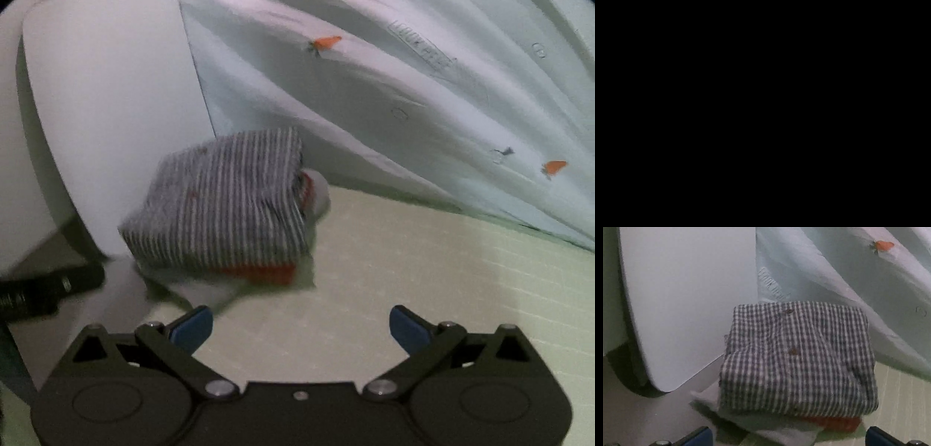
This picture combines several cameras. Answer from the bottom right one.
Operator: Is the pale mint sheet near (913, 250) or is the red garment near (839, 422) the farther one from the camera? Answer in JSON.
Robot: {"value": "pale mint sheet"}
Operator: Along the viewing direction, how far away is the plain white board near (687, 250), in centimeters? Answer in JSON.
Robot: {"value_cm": 35.3}
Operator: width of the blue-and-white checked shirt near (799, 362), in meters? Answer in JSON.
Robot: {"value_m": 0.231}
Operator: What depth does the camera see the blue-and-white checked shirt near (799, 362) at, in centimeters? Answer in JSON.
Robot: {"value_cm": 31.9}
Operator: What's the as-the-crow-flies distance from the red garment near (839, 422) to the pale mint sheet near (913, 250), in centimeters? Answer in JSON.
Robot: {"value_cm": 39.9}
